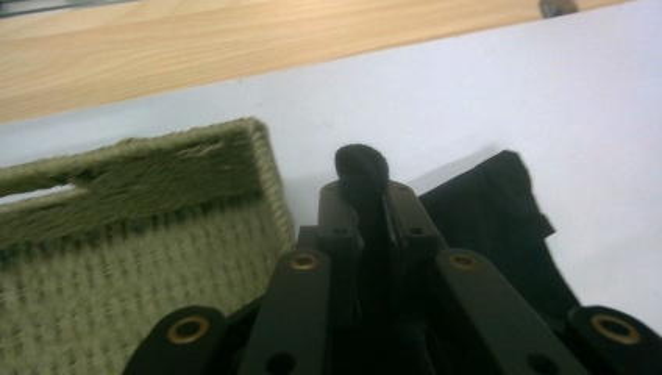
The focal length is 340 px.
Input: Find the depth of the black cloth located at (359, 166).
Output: around 125 mm
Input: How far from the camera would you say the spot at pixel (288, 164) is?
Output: around 264 mm
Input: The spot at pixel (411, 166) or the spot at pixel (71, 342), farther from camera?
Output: the spot at pixel (411, 166)
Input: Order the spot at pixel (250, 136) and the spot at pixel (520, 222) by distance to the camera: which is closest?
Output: the spot at pixel (250, 136)
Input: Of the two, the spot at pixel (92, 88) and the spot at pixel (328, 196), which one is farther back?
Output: the spot at pixel (92, 88)
